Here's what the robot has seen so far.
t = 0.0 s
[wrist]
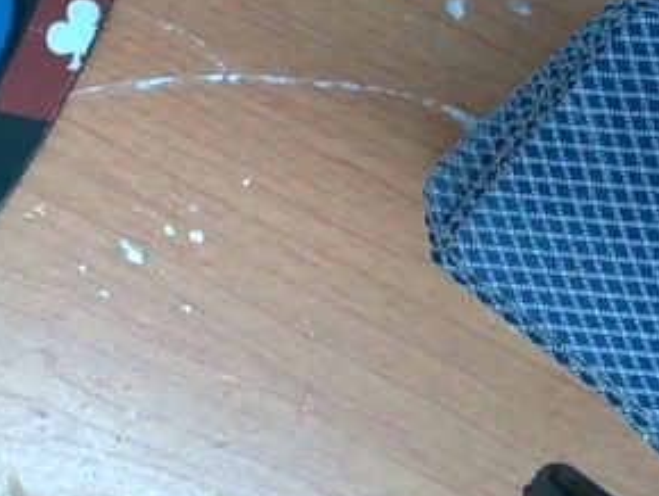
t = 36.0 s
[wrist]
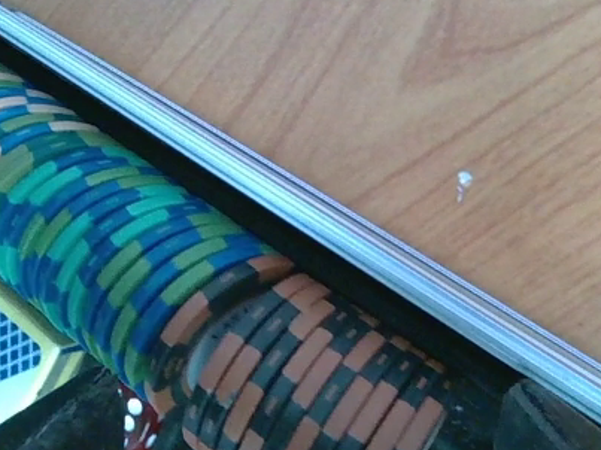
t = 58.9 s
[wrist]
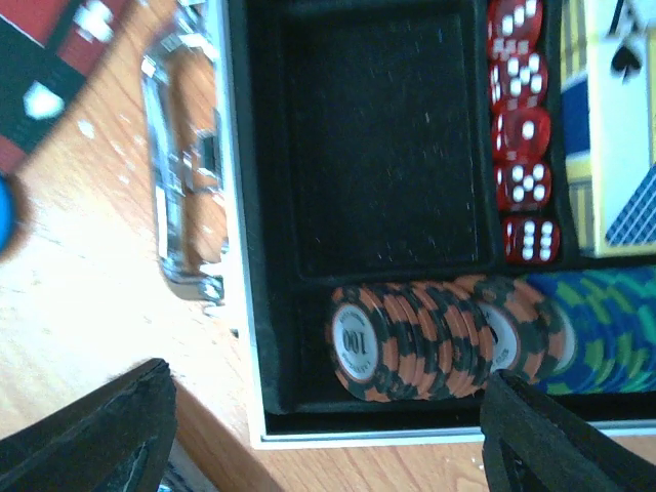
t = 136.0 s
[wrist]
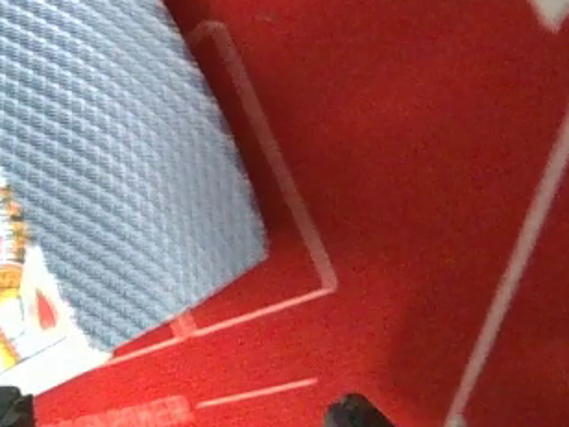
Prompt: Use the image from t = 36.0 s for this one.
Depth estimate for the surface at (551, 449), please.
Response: Somewhere near 76 mm.

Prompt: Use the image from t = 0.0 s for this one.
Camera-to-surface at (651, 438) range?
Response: Approximately 183 mm.

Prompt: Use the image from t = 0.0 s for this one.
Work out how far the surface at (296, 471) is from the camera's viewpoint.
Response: Roughly 211 mm.

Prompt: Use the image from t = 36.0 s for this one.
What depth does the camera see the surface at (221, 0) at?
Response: Estimated at 144 mm.

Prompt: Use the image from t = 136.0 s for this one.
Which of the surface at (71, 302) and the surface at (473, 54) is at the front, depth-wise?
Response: Should be the surface at (473, 54).

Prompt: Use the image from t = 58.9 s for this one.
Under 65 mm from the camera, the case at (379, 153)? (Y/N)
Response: N.

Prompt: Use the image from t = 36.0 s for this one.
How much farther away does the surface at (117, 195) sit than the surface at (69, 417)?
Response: I'd say 41 mm.

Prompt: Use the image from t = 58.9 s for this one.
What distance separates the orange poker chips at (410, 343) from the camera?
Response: 123 mm, roughly.

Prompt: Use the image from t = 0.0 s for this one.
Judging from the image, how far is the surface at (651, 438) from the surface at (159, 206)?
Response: Looks like 112 mm.

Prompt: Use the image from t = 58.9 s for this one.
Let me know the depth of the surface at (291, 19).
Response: It's 144 mm away.

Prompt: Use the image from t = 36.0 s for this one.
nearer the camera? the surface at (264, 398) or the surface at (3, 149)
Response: The surface at (264, 398) is in front.

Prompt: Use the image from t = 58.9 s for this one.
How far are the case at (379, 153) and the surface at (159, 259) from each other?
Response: I'd say 102 mm.

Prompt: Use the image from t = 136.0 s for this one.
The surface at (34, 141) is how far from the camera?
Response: Approximately 142 mm.

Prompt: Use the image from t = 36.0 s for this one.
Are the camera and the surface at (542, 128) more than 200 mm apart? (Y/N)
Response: N.

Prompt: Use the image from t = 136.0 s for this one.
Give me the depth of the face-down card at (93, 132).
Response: Close to 134 mm.

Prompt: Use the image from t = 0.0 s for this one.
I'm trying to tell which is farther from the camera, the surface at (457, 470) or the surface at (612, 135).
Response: The surface at (457, 470), it's more distant.

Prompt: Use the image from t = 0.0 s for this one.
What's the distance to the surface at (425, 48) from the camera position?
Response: It's about 200 mm away.

